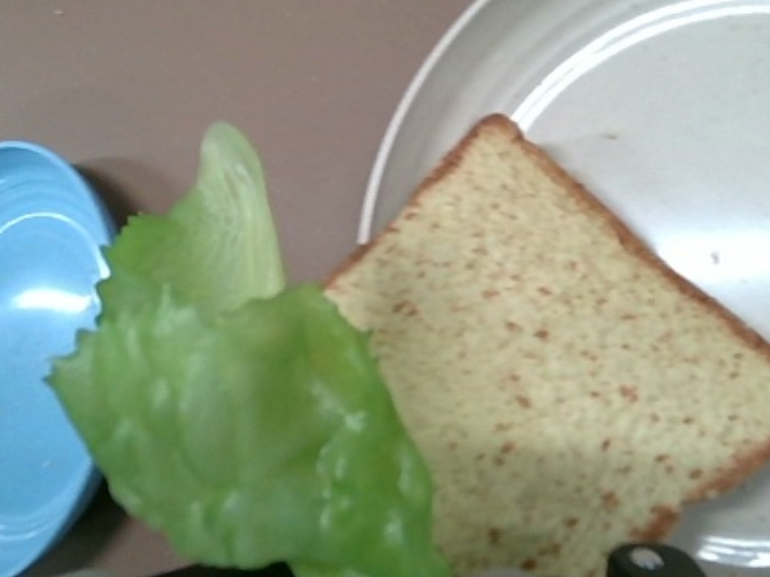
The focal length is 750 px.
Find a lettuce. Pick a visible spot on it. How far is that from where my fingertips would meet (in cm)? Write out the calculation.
Where the fingertips would meet: pixel (318, 520), depth ≈ 16.4 cm
Lettuce: pixel (232, 410), depth ≈ 9.4 cm
Ahead = object depth - fingertip depth = 9.4 - 16.4 = -7.0 cm
Right of the fingertips ≈ -0.6 cm
Down from the fingertips ≈ -3.9 cm
Total distance = sqrt(ahead^2 + right^2 + down^2) = sqrt((-7.0)^2 + (-0.6)^2 + (-3.9)^2) = 8.0 cm
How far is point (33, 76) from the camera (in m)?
0.398
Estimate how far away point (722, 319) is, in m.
0.180
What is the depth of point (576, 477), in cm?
17.7
